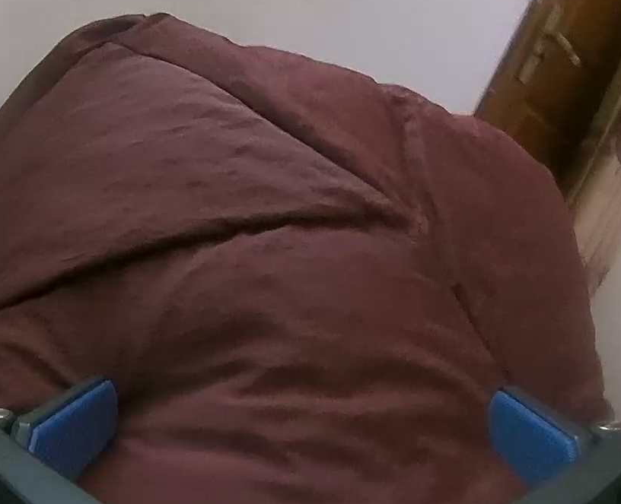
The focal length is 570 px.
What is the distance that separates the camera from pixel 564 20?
3.418ft

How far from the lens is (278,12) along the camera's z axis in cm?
62.6

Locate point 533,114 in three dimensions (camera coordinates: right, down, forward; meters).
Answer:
(0.496, -0.306, 1.175)

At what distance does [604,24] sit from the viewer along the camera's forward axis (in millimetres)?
1152

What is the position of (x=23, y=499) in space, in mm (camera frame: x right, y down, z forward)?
(-42, 36, 70)

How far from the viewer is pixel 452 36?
86.7 centimetres

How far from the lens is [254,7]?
0.598m

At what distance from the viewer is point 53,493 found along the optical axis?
7.3 cm

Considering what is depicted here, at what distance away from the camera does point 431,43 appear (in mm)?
843

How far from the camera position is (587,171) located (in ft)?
4.313

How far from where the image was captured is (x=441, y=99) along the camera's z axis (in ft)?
3.084
